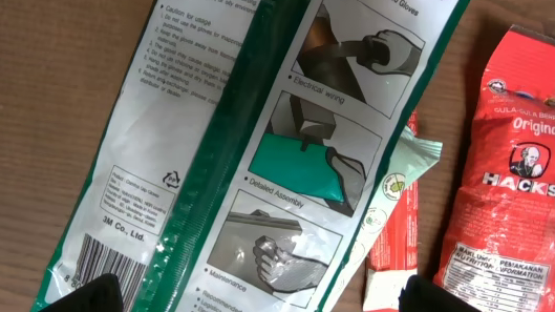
Input: If the camera rolled a full turn around its lens axis, which side of the image would the barcode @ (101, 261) be on, right or left?
Output: left
Input: Suppose the image is rotated 180 degrees. Which of the barcode or the packet @ (215, 169) would end up nearer the bottom edge?
Output: the packet
Input: If you swept your gaze across the photo from one side edge to the other, which edge, right or left, should you start from to reach the barcode as early as possible?
Output: left
